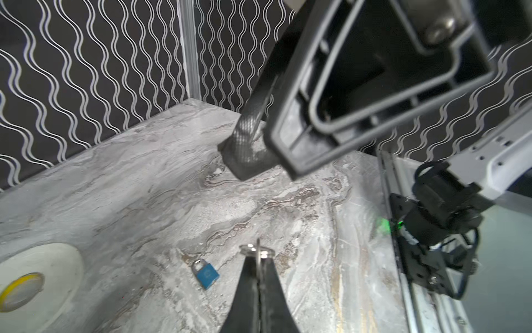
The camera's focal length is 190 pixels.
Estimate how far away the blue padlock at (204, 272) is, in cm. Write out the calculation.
True size ≈ 4.3 cm
Edges: (195, 261), (213, 282)
Apparent size = √((213 − 195)² + (282 − 261)²) = 28 px
Depth = focal length × true size / apparent size = 190 × 4.3 / 28 = 29.2 cm
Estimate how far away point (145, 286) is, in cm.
26.6
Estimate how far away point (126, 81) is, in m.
0.536
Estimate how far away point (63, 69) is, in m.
0.405
